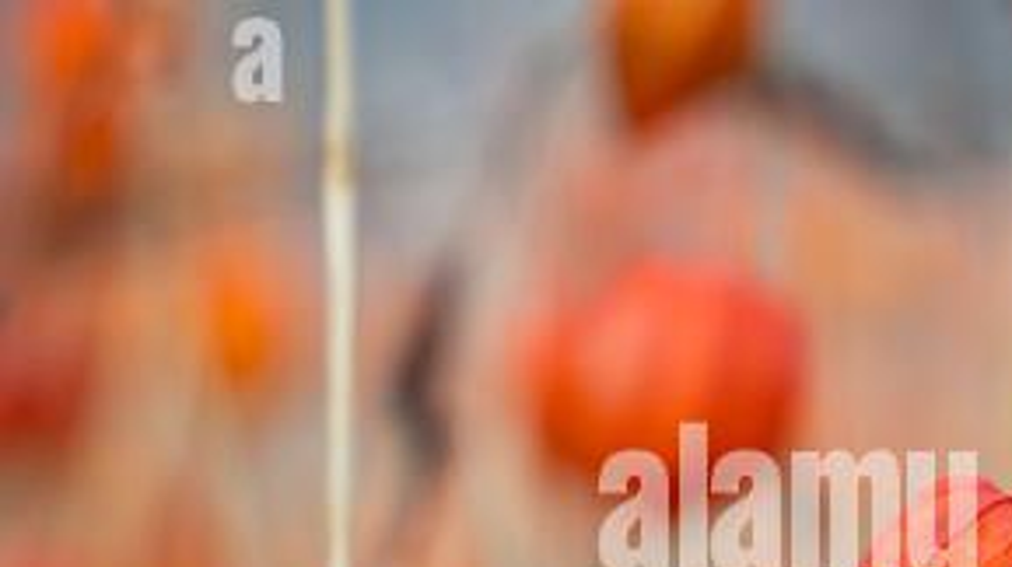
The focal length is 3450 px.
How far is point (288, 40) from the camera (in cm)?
68.0
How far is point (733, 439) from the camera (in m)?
0.614
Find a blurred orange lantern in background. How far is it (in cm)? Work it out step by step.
Location: (667, 365)
Opposite edges: (523, 393), (803, 341)
Apparent span = sqrt((803 - 523)**2 + (393 - 341)**2) = 285 px
Physical span ~ 5.0 cm
Distance from the camera = focal length * physical span / apparent span = 3450 * 5.0 / 285 = 60.5 cm
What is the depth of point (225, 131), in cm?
68.1
